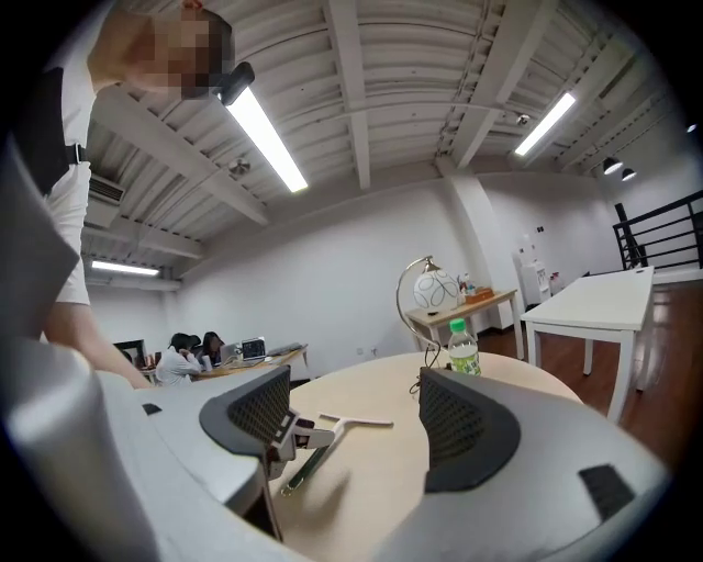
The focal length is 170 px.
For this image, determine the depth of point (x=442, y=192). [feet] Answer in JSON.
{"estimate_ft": 7.8}
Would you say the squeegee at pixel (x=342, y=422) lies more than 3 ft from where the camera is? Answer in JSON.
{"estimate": false}
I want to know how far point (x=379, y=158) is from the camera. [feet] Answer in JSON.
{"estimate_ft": 7.2}
